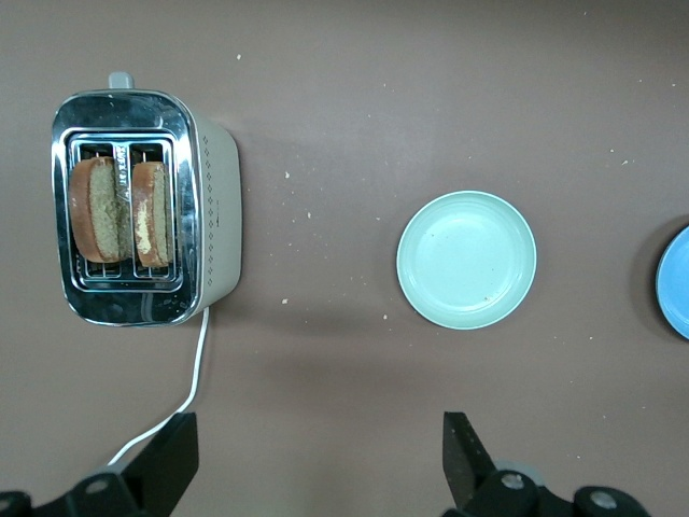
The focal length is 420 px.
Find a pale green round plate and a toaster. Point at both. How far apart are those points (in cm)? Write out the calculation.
Pale green round plate: at (467, 247), depth: about 60.5 cm
Toaster: at (130, 124), depth: about 42.0 cm
Difference across the image: about 41.1 cm
Depth difference = 60.5 - 42.0 = 18.5 cm
Straight-line distance = sqrt(difference across the image^2 + depth difference^2) = sqrt(41.1^2 + 18.5^2) = 45.1 cm
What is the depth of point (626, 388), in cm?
63.1
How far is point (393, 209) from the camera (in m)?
0.605
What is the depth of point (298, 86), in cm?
58.7
